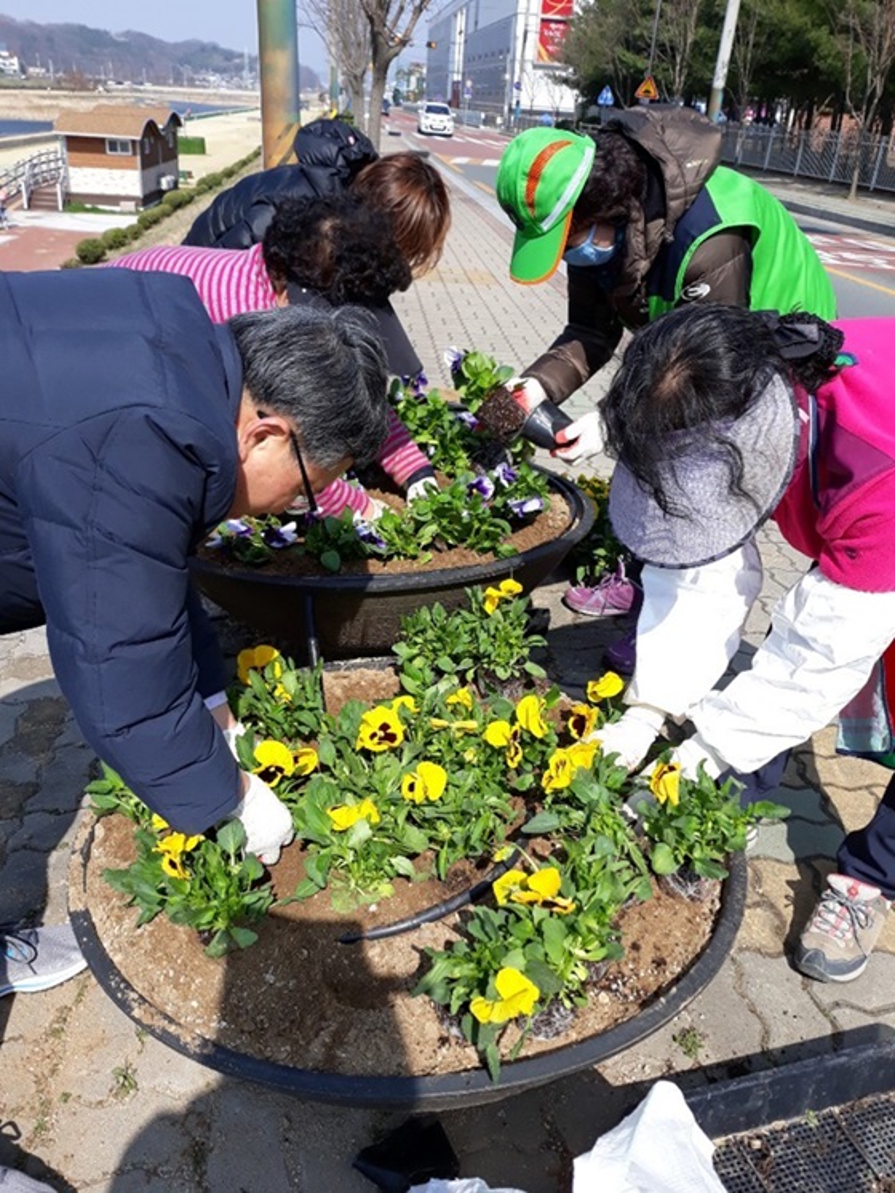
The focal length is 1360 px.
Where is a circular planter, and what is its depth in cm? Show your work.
Position in the image: (405, 1085)
Endpoints: (107, 993), (673, 1017)
Apparent size = sqrt((673 - 107)^2 + (1017 - 993)^2) = 567 px
Actual size: about 75.2 cm
Distance from the camera = focal length * actual size / apparent size = 1360 * 75.2 / 567 = 180.4 cm
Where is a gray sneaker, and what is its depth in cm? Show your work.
Position in the image: (841, 931)
Endpoints: (817, 979), (865, 883)
Apparent size = sqrt((865 - 817)^2 + (979 - 883)^2) = 107 px
Actual size: about 19.1 cm
Distance from the camera = focal length * actual size / apparent size = 1360 * 19.1 / 107 = 242.8 cm
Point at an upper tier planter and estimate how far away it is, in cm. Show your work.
Position in the image: (376, 595)
Endpoints: (232, 614), (590, 528)
Apparent size = sqrt((590 - 232)^2 + (614 - 528)^2) = 368 px
Actual size: about 75.8 cm
Distance from the camera = focal length * actual size / apparent size = 1360 * 75.8 / 368 = 280.1 cm
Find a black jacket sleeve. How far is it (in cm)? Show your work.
Position in the image: (130, 605)
Endpoints: (101, 416), (178, 829)
Apparent size = sqrt((178 - 101)^2 + (829 - 416)^2) = 420 px
Actual size: about 51.2 cm
Distance from the camera = focal length * actual size / apparent size = 1360 * 51.2 / 420 = 165.8 cm
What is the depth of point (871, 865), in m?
2.421
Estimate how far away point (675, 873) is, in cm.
208.8
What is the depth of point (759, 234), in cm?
243.0
